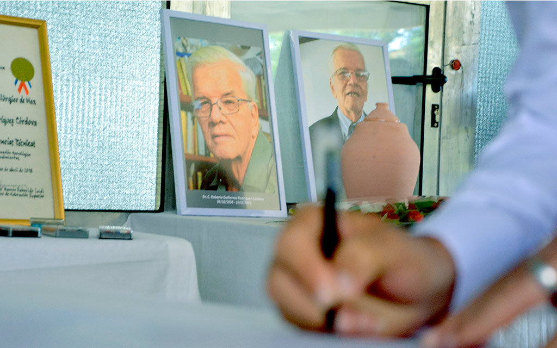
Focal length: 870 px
Query: Between point (382,287) and the clay pitcher at (379,158), which is further from where the shot was taken?
Result: the clay pitcher at (379,158)
Query: Between point (543,186) and point (218,224), which is further from where the shot was taken?
Result: point (218,224)
Query: Please estimate how far the framed portrait photograph at (222,116) lies from the clay pitcher at (379,158).
Result: 0.36 m
Query: Report the depth value at the framed portrait photograph at (222,116).
Result: 1.95 m
Query: How far off is point (379,173) from point (543,186)?
Result: 0.99 m
